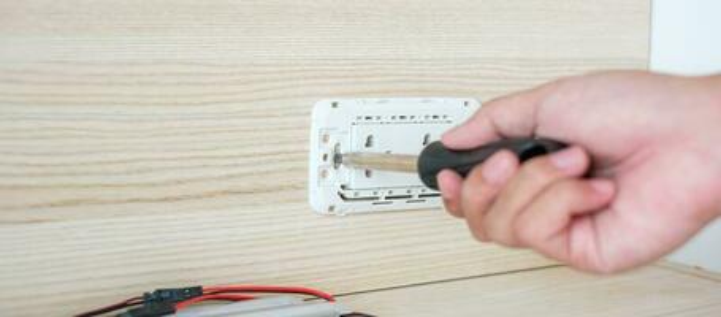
need width of the screwdriver @ (447, 157)
I need it in cm. Answer in JSON. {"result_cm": 2.9}
Which lies at a shorter distance from the camera: the screwdriver @ (447, 157) or the white wall plate @ (376, 138)? Answer in JSON. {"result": "screwdriver"}
The wire connector @ (173, 295) width, in cm? Answer in JSON. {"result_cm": 0.8}
Decide: the white wall plate @ (376, 138) or the wire connector @ (173, 295), larger in actual size. Answer in JSON. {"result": "white wall plate"}
Camera distance of the wire connector @ (173, 295), in cm? Answer in JSON. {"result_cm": 86.8}
